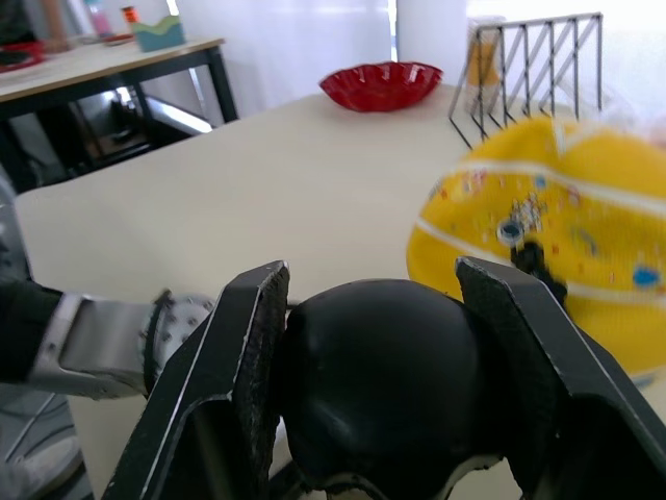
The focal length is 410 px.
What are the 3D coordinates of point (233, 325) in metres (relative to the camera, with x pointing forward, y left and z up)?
(0.068, 0.017, -0.013)

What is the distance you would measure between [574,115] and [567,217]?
1.528 ft

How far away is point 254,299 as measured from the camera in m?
0.07

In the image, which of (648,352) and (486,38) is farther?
(486,38)

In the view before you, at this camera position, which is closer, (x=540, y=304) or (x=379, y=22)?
(x=540, y=304)

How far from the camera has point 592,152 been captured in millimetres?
220

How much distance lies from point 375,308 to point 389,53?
1.07 m

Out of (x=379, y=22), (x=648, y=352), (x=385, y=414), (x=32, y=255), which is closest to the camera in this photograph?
(x=385, y=414)

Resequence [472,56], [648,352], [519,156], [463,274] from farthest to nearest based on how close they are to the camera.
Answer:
[472,56], [519,156], [648,352], [463,274]

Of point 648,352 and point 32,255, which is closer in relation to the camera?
point 648,352

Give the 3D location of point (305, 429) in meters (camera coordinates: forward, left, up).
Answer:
(0.068, 0.005, -0.031)

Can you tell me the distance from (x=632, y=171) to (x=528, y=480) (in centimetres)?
20.4

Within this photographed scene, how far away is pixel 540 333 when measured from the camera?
6.4cm

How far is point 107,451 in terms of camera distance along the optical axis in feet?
0.94

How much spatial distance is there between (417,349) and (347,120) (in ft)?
2.37

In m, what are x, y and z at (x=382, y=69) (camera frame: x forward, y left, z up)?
(0.859, -0.102, 0.374)

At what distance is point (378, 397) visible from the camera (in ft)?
0.21

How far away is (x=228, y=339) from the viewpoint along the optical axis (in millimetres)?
65

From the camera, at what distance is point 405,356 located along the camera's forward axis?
0.07 meters

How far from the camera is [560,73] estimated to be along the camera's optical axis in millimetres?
628

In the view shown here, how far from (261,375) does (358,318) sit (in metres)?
0.02

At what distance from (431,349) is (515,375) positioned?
0.050 feet

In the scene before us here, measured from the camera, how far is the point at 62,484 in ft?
3.09
